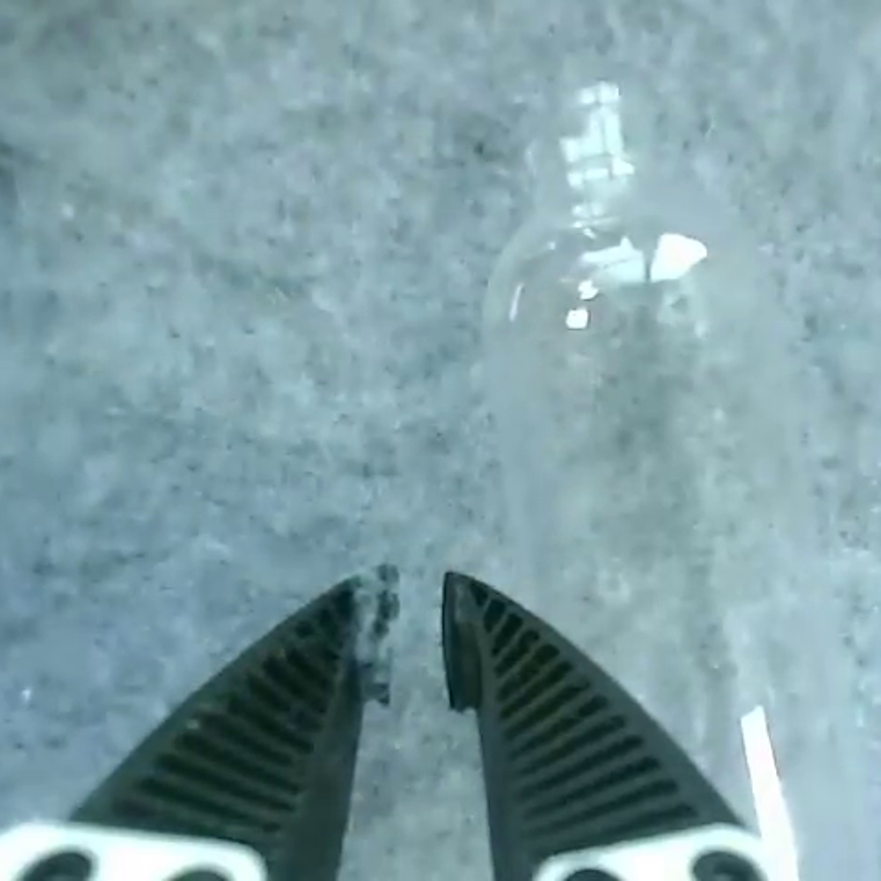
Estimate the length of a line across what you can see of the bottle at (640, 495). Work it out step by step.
True size ≈ 5.2 cm
Edges: (509, 515), (806, 470)
Size in pixels = √((806 − 509)² + (515 − 470)²) = 300 px
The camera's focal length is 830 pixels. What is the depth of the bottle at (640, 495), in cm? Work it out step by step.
Distance from the camera = focal length × true size ÷ size in pixels = 830 × 5.2 ÷ 300 = 14.4 cm
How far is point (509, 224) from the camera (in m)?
0.140
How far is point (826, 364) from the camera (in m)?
0.145
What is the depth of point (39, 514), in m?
0.126
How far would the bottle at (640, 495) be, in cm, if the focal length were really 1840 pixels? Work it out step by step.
Distance from the camera = focal length × true size ÷ size in pixels = 1840 × 5.2 ÷ 300 = 31.9 cm
